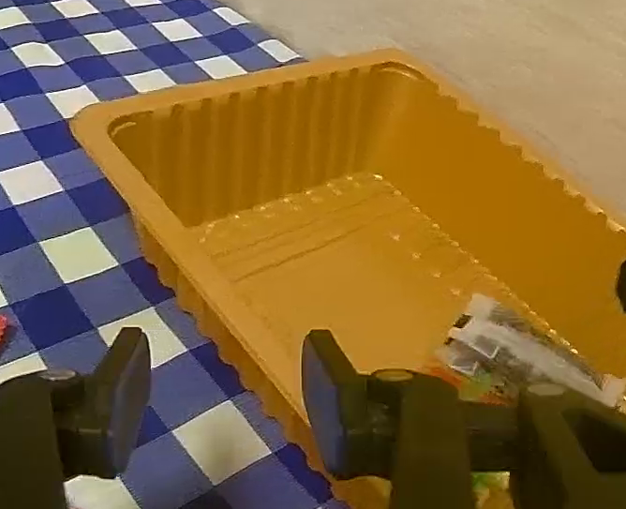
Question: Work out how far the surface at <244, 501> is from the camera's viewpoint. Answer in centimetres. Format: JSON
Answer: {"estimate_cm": 24.0}

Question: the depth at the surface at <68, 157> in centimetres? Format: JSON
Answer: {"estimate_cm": 34.6}

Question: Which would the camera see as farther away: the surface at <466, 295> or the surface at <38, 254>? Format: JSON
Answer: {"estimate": "surface at <466, 295>"}

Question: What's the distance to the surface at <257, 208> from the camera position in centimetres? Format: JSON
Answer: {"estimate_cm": 35.6}

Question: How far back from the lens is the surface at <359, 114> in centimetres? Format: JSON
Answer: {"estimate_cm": 37.7}

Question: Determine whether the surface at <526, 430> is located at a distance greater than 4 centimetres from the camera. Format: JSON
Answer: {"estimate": true}

